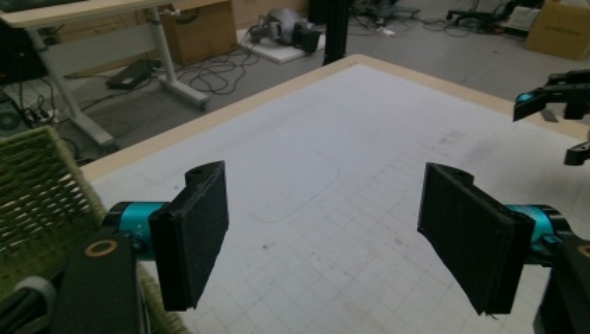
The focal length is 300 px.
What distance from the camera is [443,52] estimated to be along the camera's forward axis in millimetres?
2602

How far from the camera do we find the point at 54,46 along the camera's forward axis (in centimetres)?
145.8

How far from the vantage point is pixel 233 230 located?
0.341 m

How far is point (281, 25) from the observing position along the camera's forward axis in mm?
2481

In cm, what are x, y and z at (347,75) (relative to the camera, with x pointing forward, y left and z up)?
(67.3, -11.9, 20.1)

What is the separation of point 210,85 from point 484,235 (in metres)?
2.151

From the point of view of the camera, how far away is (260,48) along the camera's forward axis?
2.515 m

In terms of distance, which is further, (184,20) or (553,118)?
(184,20)

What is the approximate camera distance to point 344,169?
1.393 ft

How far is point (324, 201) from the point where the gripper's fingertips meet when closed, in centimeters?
26.8

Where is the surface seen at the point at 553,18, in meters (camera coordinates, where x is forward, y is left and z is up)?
(2.419, -2.094, 1.187)

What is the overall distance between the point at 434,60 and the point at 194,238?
9.161 ft

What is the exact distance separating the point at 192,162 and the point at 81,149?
137.4cm

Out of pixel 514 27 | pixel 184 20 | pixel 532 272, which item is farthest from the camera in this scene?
pixel 514 27

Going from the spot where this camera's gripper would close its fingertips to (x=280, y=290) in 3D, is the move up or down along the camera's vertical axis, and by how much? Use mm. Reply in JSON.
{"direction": "down", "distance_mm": 111}

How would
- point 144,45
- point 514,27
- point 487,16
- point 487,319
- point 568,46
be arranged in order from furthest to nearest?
point 487,16, point 514,27, point 568,46, point 144,45, point 487,319

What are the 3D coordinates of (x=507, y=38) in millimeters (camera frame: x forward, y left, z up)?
(2922, -2089, 1248)

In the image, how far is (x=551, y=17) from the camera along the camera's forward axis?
2.421 m

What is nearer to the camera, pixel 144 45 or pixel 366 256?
pixel 366 256

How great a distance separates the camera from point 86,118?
5.182ft

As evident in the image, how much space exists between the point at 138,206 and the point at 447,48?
3153 millimetres

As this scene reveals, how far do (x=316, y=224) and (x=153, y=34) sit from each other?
1.820 m

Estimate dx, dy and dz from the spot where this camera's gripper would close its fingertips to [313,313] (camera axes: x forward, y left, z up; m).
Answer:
(0.155, -0.007, -0.126)

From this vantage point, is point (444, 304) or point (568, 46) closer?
point (444, 304)

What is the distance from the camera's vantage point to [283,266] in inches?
12.02

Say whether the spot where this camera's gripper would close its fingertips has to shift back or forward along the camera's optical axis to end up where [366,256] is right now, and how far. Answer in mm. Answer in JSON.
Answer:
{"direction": "forward", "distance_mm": 202}

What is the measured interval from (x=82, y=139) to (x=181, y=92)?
60.0 cm
